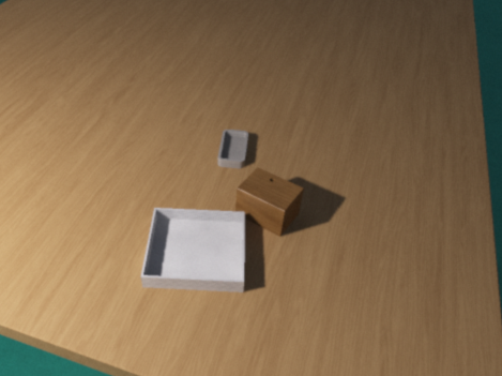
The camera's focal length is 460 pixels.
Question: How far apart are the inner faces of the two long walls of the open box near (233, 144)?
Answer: 0.032 meters.

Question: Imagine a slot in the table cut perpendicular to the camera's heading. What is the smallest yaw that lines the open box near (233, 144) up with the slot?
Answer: 86°.

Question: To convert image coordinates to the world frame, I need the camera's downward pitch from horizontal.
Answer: 43°.

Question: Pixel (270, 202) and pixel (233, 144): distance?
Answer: 0.177 meters.

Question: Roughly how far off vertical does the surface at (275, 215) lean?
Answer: 0°.

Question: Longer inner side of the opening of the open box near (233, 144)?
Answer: 0.067 meters.

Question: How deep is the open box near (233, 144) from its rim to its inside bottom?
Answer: 0.010 meters.

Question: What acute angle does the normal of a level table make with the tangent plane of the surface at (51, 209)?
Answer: 90°.

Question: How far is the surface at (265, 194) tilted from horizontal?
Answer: 1°.

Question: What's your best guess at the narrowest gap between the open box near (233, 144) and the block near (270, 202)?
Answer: 0.053 meters.

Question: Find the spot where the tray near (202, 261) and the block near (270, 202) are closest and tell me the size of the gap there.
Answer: 0.007 meters.

